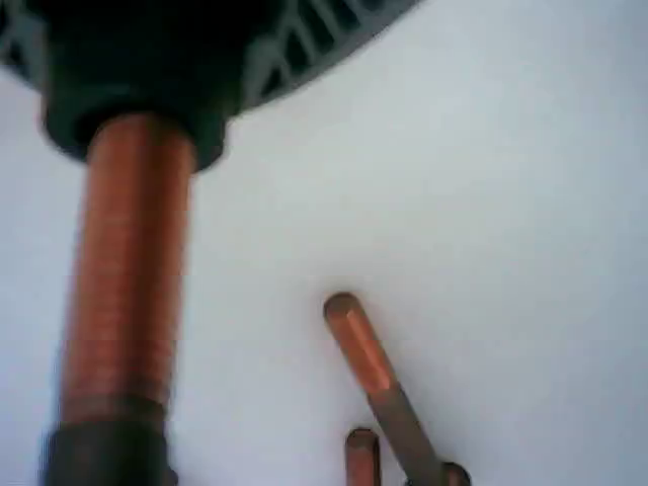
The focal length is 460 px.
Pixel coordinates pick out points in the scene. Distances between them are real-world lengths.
how far the spot at (184, 446) from the spot at (495, 434) 0.131 meters
Depth reading at the spot at (495, 434)? 0.196 meters
please estimate depth for the spot at (420, 443) 0.182 meters
Distance between the spot at (420, 443) and the spot at (376, 464) please 0.020 meters
What's the 3D distance the spot at (390, 444) to the spot at (591, 427)? 0.088 meters
Can you tell if the spot at (390, 444) is more than 0.25 meters away from the camera? no
